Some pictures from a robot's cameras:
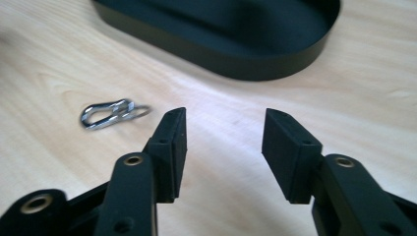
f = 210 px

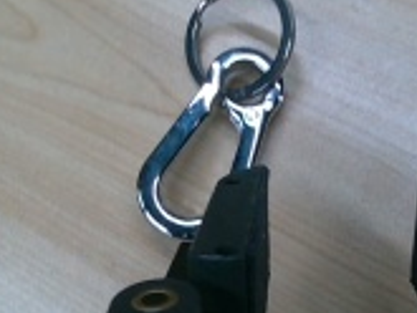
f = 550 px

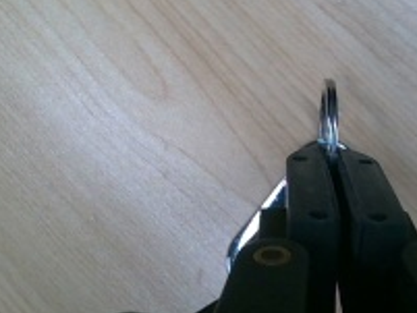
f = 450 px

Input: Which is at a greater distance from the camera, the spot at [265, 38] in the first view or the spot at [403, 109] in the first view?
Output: the spot at [265, 38] in the first view
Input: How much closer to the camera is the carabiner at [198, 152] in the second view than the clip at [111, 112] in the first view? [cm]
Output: 5.3 centimetres
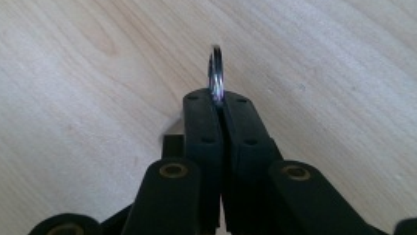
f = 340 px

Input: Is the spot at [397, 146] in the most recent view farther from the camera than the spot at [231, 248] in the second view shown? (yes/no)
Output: yes
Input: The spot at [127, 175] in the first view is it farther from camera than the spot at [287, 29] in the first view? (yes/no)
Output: no
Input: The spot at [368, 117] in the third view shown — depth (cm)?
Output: 11.8 centimetres
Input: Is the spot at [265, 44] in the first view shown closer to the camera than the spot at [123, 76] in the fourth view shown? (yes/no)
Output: no
